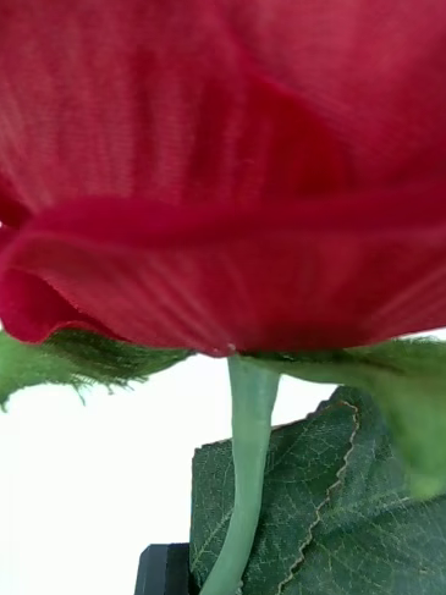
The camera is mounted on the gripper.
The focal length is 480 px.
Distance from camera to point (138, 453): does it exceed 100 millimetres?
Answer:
Yes.
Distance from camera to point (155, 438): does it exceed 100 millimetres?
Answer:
Yes.
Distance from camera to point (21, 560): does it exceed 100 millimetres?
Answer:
Yes.
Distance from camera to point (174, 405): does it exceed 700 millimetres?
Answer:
No.
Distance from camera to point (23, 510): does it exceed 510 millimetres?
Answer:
No.
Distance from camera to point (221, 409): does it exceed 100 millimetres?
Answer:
Yes.
